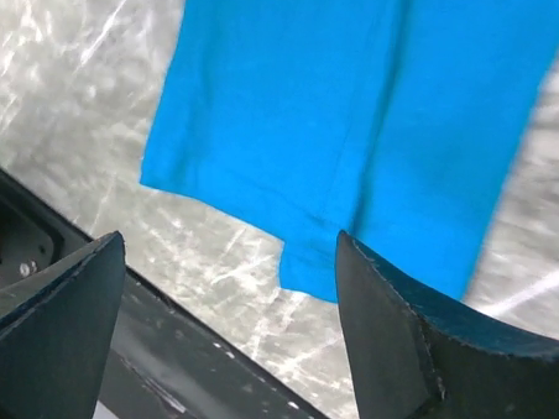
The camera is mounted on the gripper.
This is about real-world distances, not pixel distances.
The distance separating pixel (236, 173) and pixel (283, 283) is roughly 0.072 m.
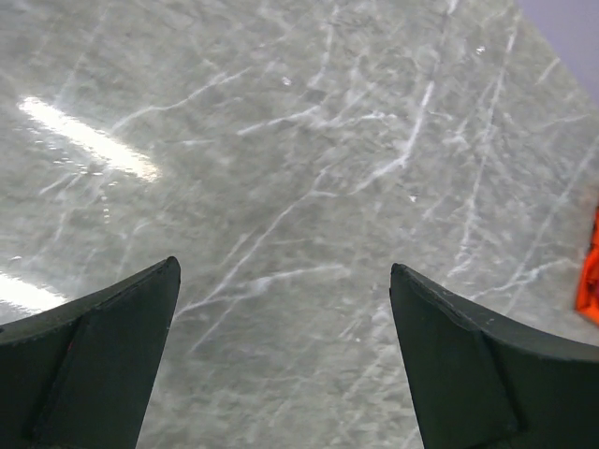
The distance separating pixel (176, 31) and pixel (538, 152) is roughly 0.456 m.
